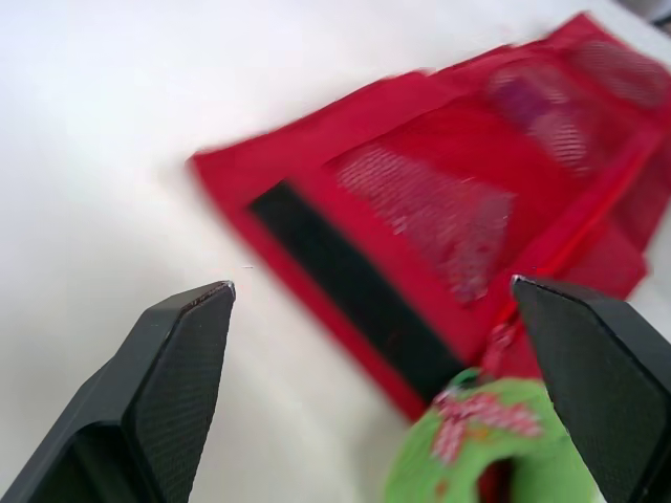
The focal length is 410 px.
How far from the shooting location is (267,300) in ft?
0.452

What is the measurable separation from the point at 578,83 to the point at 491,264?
0.203m

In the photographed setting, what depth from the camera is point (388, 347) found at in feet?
0.462

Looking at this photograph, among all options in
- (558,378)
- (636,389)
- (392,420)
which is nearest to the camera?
(636,389)

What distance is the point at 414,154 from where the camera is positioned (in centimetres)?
20.0

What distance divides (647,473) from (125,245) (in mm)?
138

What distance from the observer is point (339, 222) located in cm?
16.1

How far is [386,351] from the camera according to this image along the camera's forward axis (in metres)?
0.140

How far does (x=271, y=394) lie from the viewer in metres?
0.121

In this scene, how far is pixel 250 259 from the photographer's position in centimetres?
14.3

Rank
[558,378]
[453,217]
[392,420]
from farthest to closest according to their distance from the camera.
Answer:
[453,217] > [392,420] > [558,378]

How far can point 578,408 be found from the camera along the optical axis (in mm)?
76

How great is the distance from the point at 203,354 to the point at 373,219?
102 mm

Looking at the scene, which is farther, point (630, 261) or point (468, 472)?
point (630, 261)

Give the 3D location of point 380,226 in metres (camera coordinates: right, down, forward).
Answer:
(0.017, -0.012, 0.167)

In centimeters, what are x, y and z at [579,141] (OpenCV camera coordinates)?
(14.6, -6.9, 24.5)

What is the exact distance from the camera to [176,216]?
0.467ft

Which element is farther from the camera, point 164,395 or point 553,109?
point 553,109

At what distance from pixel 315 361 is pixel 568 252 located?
13.2cm

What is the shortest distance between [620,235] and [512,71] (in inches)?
4.98

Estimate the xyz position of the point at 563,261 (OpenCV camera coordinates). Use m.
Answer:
(0.103, 0.003, 0.186)

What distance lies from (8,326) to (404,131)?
176mm

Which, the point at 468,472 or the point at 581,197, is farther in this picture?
the point at 581,197
